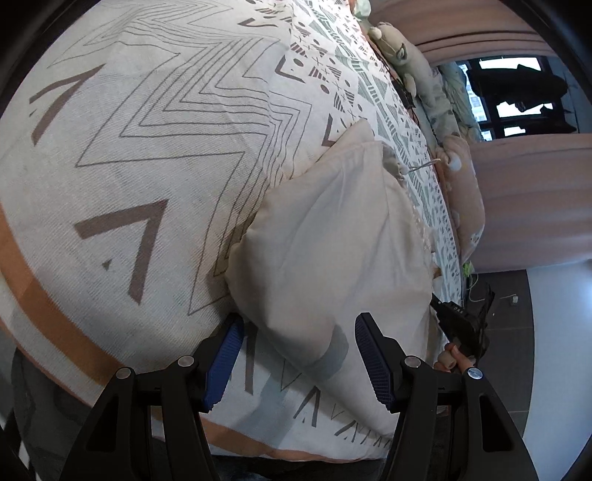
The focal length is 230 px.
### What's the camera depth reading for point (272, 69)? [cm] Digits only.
13.9

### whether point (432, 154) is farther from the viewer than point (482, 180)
Nope.

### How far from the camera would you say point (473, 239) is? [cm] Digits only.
101.0

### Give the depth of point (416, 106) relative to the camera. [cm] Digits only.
87.1

